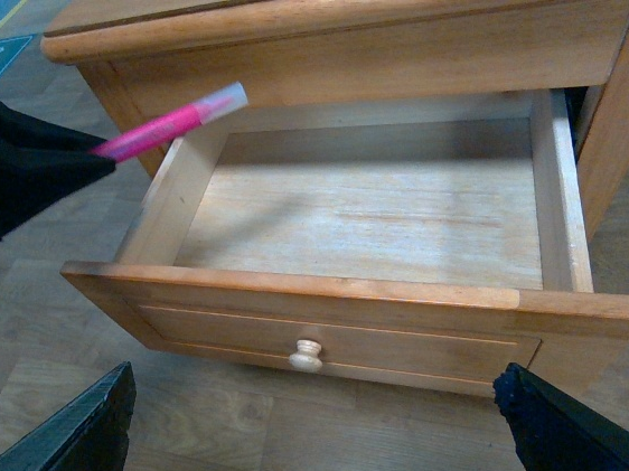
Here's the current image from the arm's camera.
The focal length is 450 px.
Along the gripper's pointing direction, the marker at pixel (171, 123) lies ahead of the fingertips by 23 centimeters.
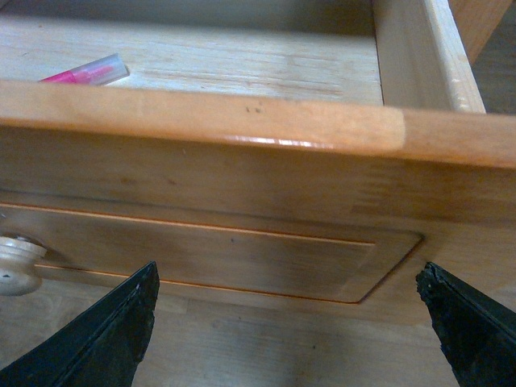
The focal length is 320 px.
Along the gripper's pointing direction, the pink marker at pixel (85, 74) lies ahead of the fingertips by 16 centimeters.
